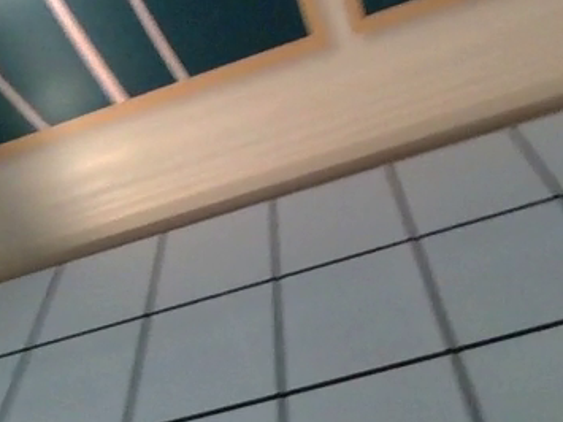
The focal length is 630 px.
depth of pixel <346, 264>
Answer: around 43.1 cm
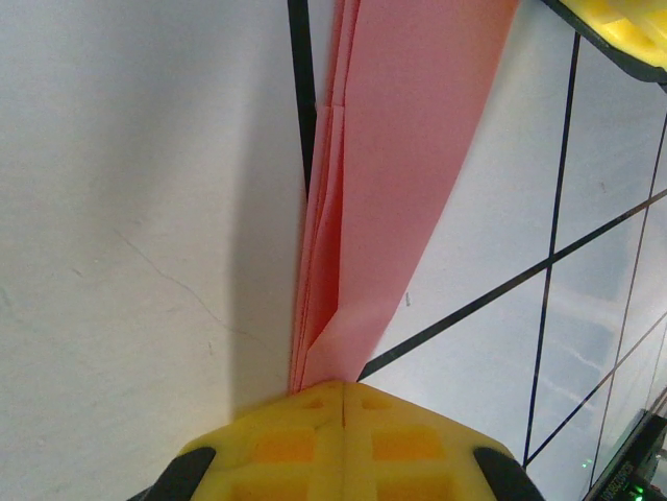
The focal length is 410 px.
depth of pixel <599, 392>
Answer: around 23.4 cm
